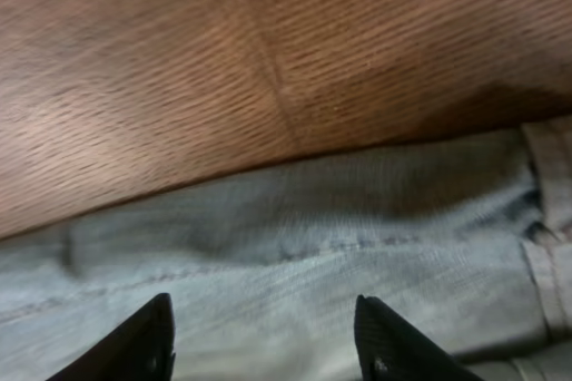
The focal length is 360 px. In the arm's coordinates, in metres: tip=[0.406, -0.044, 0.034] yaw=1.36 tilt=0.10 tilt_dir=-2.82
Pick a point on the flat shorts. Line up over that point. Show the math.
Flat shorts: at (287, 247)
Going straight down, the gripper lands at: (278, 235)
Gap right in the picture ~ 0.003 m
Gap up in the picture ~ -0.004 m
Picture right, in the arm's axes = (cos(yaw), sin(yaw)) = (cos(1.36), sin(1.36)) = (0.209, 0.978)
Picture up, in the arm's axes = (-sin(yaw), cos(yaw)) = (-0.978, 0.209)
Move = gap right * picture right + gap up * picture up = 0.003 * (0.209, 0.978) + (-0.004) * (-0.978, 0.209) = (0.005, 0.002) m
Goal = tip + move = (0.406, -0.044) + (0.005, 0.002) = (0.411, -0.042) m
Length of the move = sqrt(0.005**2 + 0.002**2) = 0.005 m
Lined up before moving (within 0.02 m)? 0.005 < 0.02, so yes
